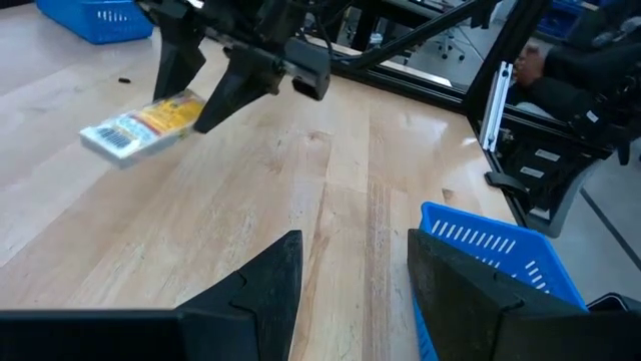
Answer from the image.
point (604,216) distance from viewpoint: 199.3 cm
point (59,65)/point (576,302) closer to camera: point (576,302)
point (59,65) to point (378,139) straight line: 39.1 cm
point-to-point distance point (576,302)–point (604,216): 237.4 cm
point (414,227) observed depth: 32.0 cm
point (414,227) distance from point (607,204): 253.6 cm
farther one between point (607,204) and point (378,139): point (607,204)
